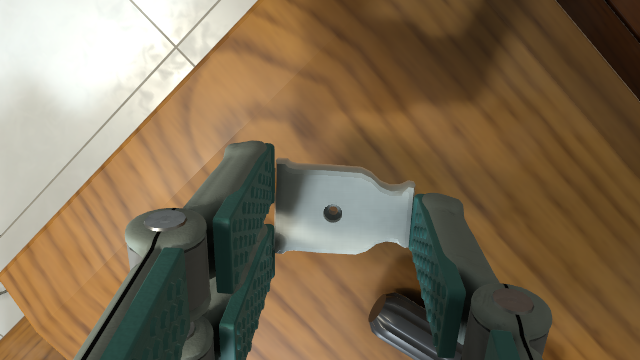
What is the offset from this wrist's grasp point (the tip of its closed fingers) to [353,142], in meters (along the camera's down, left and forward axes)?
(-0.032, -0.007, 0.051)

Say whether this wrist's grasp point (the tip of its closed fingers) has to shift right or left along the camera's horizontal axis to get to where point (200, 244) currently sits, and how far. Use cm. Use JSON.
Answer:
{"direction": "left", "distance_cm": 2.8}

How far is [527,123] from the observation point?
0.580 feet

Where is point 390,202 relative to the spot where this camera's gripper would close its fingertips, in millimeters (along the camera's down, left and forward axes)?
(-11, -15, 11)

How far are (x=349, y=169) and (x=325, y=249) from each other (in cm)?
2.5

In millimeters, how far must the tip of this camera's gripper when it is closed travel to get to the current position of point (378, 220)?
18

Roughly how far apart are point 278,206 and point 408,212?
3.8 centimetres

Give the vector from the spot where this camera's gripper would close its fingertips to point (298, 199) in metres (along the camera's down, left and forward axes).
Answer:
(-0.012, 0.012, 0.013)

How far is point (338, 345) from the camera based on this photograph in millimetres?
202

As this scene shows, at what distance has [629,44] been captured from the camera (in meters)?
0.30

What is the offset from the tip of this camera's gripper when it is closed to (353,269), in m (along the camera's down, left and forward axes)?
(0.017, -0.008, 0.062)

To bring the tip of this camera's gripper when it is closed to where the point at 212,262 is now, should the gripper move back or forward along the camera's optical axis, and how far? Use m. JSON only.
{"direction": "back", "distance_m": 0.024}

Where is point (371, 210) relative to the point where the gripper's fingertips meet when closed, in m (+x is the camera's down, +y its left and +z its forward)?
(-0.009, -0.009, 0.012)

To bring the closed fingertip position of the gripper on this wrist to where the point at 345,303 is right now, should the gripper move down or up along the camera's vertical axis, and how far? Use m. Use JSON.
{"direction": "down", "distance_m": 0.032}

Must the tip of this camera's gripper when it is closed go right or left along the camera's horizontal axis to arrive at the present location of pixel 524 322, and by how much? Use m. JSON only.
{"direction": "right", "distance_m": 0.032}

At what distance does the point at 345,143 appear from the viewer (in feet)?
0.60

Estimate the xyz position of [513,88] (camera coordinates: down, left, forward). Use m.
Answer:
(-0.032, -0.069, 0.174)

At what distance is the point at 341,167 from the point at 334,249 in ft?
0.08

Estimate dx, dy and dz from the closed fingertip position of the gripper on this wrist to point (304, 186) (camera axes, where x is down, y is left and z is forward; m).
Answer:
(-0.016, 0.010, 0.012)

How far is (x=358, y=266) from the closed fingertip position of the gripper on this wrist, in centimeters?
6.5
